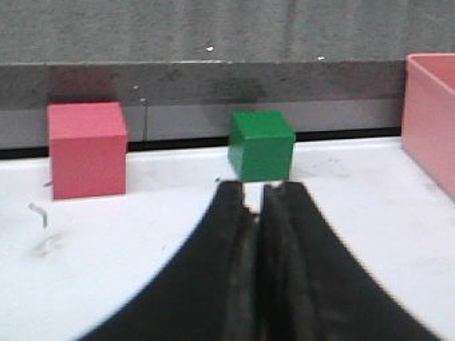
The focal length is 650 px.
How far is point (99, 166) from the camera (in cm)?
53.7
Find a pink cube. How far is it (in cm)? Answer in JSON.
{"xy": [87, 134], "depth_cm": 52.6}
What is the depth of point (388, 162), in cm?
65.7
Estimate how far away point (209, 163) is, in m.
0.617
